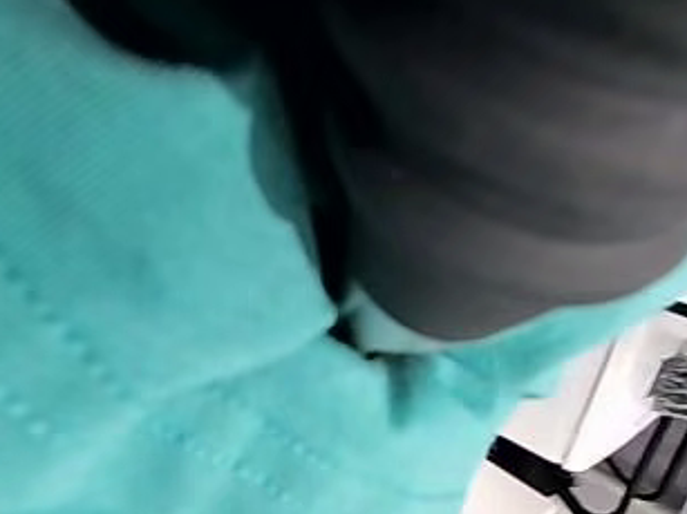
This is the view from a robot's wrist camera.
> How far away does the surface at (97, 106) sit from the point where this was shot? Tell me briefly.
Estimated at 2.7 inches.
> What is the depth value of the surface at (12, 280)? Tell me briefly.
The depth is 2.9 inches.
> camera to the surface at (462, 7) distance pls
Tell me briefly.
Roughly 2.6 inches.
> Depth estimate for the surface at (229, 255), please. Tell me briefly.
Somewhere near 3.1 inches.
